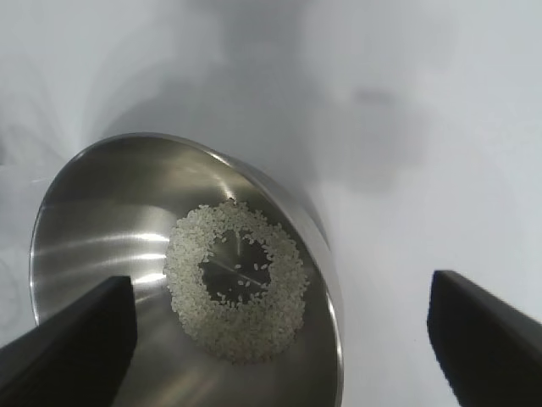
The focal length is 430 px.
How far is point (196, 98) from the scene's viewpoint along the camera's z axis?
0.302 m

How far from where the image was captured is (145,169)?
10.06 inches

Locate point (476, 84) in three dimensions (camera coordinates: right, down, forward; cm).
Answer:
(10.9, -5.9, 23.6)

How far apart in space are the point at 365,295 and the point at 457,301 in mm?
166

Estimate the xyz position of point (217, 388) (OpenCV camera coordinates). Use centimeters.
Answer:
(-3.6, 12.3, 27.7)

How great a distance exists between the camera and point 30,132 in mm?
364

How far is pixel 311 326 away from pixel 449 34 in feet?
0.607

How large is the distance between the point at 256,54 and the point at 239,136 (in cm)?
5.4

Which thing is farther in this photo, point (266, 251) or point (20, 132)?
point (20, 132)

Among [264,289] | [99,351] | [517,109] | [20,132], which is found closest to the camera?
[99,351]

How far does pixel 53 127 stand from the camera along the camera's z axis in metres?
0.353

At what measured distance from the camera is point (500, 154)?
234 mm

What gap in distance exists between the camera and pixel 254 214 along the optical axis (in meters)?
0.286

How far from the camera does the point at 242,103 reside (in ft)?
0.948

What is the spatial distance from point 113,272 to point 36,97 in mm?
173

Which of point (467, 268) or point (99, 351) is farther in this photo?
point (467, 268)

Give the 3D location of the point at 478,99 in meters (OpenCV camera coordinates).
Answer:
(0.110, -0.051, 0.237)

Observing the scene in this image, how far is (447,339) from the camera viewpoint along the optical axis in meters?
0.110

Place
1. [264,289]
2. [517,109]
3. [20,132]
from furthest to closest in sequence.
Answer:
1. [20,132]
2. [264,289]
3. [517,109]

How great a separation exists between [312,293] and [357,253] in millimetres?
37

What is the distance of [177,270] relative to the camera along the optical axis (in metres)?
0.308

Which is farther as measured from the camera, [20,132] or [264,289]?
[20,132]

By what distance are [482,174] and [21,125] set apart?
35.2cm
